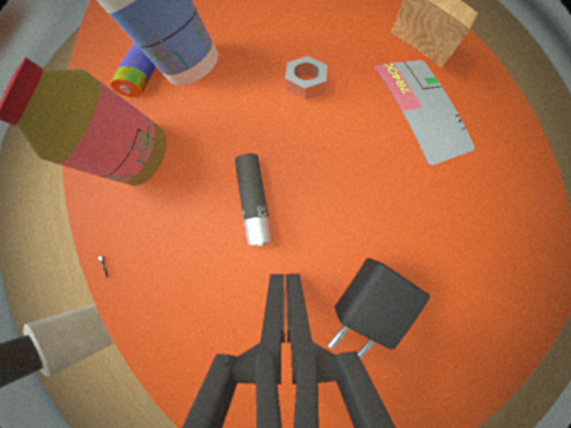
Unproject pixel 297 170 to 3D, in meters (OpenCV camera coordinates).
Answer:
(0.007, -0.026, 0.128)

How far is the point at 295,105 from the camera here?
0.432 feet

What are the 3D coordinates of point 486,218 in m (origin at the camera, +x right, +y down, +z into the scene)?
(0.149, 0.002, 0.114)

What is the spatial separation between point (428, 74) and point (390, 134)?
0.08m

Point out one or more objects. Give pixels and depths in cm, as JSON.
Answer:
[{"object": "bottle", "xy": [82, 124], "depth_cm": 6.4}, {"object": "charger", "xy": [379, 306], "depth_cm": 9.3}, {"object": "block", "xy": [428, 29], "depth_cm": 10.2}, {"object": "nut", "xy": [306, 69], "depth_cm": 12.7}, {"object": "card", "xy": [427, 110], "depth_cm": 12.4}, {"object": "battery", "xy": [252, 199], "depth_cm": 11.4}]

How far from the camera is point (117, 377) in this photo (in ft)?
2.88

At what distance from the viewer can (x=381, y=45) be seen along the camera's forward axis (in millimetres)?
132

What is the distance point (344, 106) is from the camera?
129mm

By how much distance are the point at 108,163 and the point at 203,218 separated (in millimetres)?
69

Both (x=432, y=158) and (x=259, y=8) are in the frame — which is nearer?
(x=432, y=158)

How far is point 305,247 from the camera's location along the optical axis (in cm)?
12.4

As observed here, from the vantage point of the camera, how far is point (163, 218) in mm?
132

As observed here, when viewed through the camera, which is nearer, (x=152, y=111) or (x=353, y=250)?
(x=353, y=250)

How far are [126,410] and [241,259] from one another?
2.03m

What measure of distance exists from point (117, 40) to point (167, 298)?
327mm

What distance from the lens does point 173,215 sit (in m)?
0.13

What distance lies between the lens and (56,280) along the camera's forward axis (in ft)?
3.21
